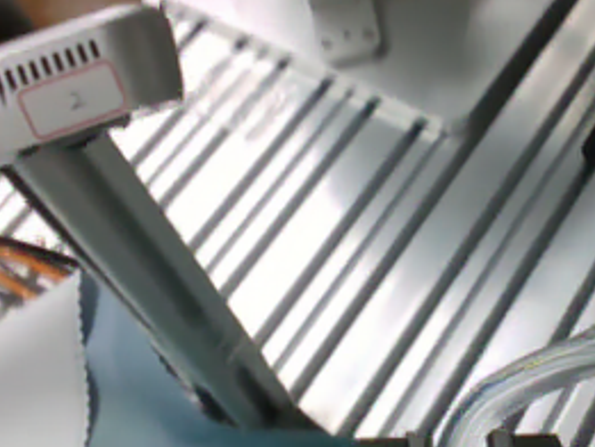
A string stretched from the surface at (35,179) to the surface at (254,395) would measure 8.6 in.
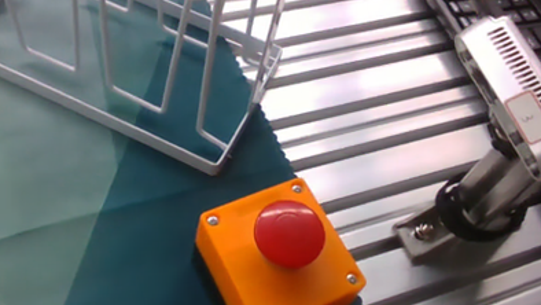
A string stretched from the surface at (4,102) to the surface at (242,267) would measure 9.1 in.
